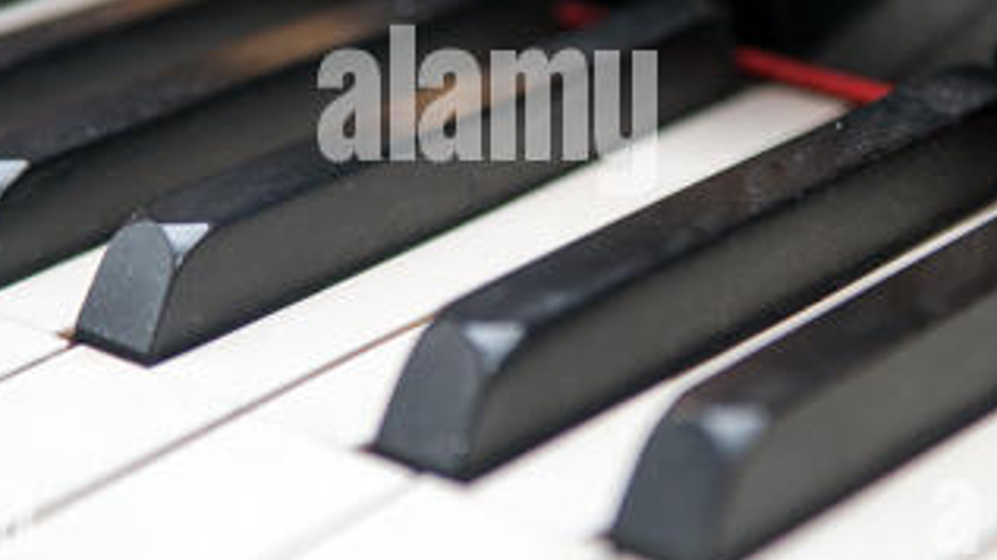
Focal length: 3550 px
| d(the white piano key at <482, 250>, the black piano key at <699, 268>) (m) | 0.04 |
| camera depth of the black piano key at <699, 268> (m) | 0.36 |
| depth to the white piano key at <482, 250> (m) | 0.39 |
